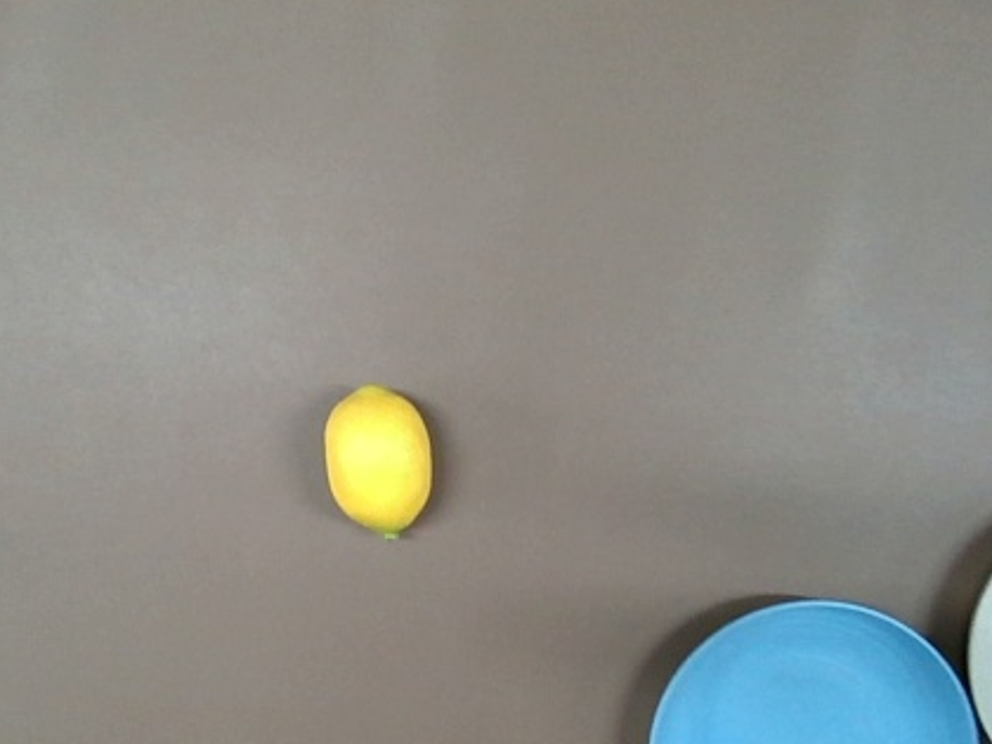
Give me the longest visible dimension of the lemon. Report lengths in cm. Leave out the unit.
9.2

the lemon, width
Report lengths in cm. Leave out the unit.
6.1

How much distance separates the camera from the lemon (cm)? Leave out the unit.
52.6

